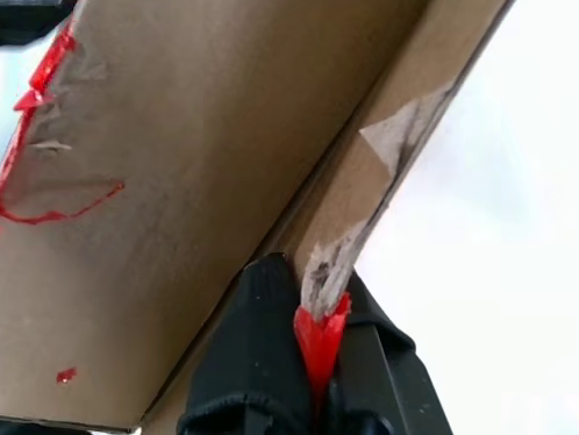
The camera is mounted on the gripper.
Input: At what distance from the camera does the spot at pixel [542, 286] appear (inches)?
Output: 6.6 in
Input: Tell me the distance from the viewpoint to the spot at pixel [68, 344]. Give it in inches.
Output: 4.1 in
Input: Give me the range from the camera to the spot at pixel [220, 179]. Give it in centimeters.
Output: 10.4 cm
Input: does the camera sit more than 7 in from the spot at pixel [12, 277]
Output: No
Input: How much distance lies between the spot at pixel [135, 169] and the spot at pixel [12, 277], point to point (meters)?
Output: 0.032 m
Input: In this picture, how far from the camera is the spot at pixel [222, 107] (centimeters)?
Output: 9.3 cm
